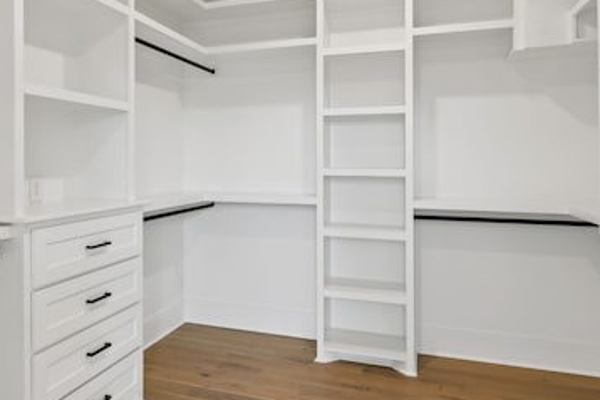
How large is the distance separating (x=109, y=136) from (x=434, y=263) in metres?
2.16

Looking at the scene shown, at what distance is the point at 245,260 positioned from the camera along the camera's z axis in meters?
3.38

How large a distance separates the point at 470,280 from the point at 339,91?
1501 mm

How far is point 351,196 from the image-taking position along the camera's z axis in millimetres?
3142

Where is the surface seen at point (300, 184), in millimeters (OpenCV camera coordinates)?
(-6, -111, 3245)

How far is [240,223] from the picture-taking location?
11.1 feet

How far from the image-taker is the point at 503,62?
287cm

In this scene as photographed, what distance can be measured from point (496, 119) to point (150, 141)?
2.24m

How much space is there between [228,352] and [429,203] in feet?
5.25

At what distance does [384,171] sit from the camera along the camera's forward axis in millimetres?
2732

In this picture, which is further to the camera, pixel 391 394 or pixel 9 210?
pixel 391 394

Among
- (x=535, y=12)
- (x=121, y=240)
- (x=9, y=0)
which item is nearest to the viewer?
(x=9, y=0)

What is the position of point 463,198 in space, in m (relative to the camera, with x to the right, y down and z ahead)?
(1.01, -0.01, 2.96)

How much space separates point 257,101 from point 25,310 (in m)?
2.17

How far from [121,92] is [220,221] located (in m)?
1.44

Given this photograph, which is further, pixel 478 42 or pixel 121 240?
pixel 478 42

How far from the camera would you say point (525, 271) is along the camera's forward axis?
9.62 feet

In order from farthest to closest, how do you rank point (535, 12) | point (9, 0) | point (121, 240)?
point (535, 12), point (121, 240), point (9, 0)

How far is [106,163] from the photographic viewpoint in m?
2.24

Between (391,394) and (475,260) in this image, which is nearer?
(391,394)

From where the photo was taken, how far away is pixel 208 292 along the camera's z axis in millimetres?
3448

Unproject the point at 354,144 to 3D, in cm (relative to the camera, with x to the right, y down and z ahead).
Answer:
(35, -38, 310)

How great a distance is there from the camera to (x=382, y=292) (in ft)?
9.45
